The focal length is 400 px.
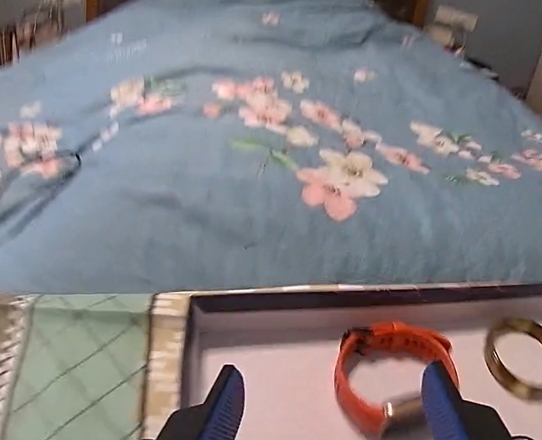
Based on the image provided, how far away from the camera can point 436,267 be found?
1.308 feet

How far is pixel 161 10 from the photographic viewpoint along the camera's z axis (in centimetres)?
144.6

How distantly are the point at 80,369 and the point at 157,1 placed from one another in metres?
1.751

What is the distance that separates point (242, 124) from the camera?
536mm

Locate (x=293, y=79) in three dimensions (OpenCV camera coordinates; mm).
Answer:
(40, -291, 802)

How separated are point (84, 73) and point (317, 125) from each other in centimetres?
60.4

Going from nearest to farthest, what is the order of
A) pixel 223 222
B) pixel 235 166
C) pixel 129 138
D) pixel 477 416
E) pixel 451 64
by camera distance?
pixel 477 416
pixel 223 222
pixel 235 166
pixel 129 138
pixel 451 64

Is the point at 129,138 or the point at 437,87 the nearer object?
the point at 129,138

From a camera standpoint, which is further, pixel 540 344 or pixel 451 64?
pixel 451 64

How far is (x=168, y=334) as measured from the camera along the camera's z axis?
0.218 metres

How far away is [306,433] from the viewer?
174 mm

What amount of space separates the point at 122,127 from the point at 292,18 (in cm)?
117.7

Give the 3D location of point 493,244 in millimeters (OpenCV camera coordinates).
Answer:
(262, 24, 426)

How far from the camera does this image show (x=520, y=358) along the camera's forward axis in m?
0.211

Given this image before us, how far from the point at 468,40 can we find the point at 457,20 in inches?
6.13

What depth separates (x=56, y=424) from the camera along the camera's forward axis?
166 mm

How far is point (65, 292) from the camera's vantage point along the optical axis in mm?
322

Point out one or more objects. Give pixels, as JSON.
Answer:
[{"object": "gold bangle", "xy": [523, 360]}, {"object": "orange band", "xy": [361, 370]}]
